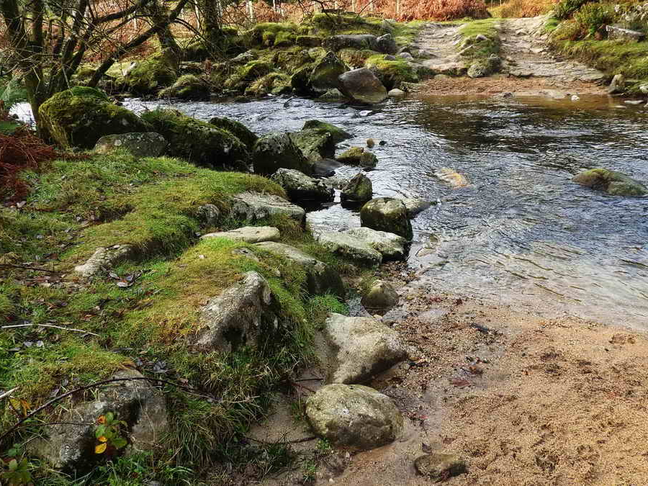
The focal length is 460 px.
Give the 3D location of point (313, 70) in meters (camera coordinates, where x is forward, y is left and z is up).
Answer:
(24.60, 0.51, 9.12)

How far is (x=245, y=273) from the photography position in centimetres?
513

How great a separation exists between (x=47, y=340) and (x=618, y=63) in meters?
25.6

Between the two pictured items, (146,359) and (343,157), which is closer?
(146,359)

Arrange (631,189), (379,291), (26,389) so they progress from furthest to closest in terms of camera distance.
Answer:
(631,189), (379,291), (26,389)

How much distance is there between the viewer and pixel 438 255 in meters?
8.12

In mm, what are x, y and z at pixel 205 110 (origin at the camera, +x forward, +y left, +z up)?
(21802, 5407, 6098)

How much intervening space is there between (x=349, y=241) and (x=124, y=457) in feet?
17.0

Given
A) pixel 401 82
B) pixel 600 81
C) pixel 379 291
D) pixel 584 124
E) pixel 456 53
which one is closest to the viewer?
pixel 379 291

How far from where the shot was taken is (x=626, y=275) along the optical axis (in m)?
6.87

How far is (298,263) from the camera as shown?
6.31 m

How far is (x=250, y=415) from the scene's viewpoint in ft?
13.6

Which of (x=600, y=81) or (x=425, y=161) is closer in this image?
(x=425, y=161)

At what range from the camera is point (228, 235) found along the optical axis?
667cm

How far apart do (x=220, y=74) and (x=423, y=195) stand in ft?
49.3

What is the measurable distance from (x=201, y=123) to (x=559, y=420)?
32.4ft

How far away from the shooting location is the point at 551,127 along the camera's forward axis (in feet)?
52.0

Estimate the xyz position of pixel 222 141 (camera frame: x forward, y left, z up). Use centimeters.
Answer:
(1107, 237, 238)

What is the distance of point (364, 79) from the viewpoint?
2299cm

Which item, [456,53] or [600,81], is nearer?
[600,81]

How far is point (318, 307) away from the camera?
5881mm

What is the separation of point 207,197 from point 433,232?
4.28 meters

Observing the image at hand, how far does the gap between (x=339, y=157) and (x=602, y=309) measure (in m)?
9.20
